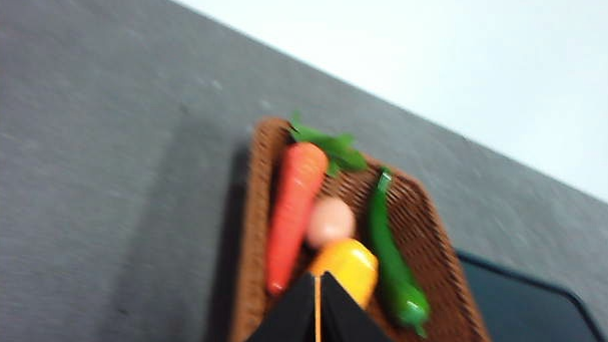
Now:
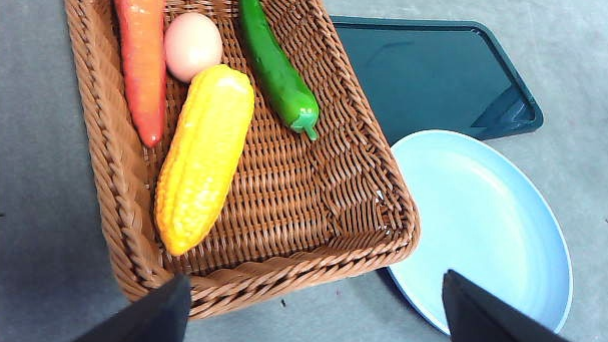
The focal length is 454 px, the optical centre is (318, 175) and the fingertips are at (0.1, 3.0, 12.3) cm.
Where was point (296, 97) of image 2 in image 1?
[409, 291]
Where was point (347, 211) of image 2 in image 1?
out of view
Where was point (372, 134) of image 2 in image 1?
out of view
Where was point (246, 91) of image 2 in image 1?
[372, 268]
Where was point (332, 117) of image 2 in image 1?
[442, 322]
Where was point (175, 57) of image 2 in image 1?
[311, 227]
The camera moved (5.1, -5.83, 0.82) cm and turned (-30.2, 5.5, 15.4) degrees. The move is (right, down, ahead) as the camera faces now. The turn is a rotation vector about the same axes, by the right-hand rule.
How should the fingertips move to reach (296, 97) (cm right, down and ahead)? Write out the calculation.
Match in image 1: (409, 291)
Lens distortion: small
With the camera's turn undone = (409, 291) rotated by (30.2, -5.5, -15.4) degrees = (360, 26)
Disparity in y = 26 - 97 = -71 px
Pixels from centre = 26 - 175 = -149 px
Depth = (focal length * move down - pixels from centre * move ahead) / disparity = (454 * (-5.83) - (-149) * 0.82) / (-71) = (-2646.82 - (-122.18)) / (-71) = -2524.64 / (-71) = 35.6 cm
Right of the camera = (x - centre x) * depth / focal length = (296 - 318) * 35.6 / 454 = -1.7 cm
Down from the camera = (y - centre y) * depth / focal length = (97 - 175) * 35.6 / 454 = -6.1 cm
Offset = (right, down, depth) - fingertips = (-1.7, -6.1, 35.6) - (0.1, 3.0, 12.3) = (-1.8, -9.1, 23.3) cm
Between the fingers? no
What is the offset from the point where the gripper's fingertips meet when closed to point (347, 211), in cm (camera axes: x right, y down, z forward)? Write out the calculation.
Match in image 1: out of view, so can't triangulate
Estimated depth ≈ 34.8 cm
Right of the camera = (x - centre x) * depth / focal length = (347 - 318) * 34.8 / 454 = 2.2 cm
Down from the camera = (y - centre y) * depth / focal length = (211 - 175) * 34.8 / 454 = 2.8 cm
Offset = (right, down, depth) - fingertips = (2.2, 2.8, 34.8) - (0.1, 3.0, 12.3) = (2.1, -0.2, 22.5) cm
Between the fingers? no
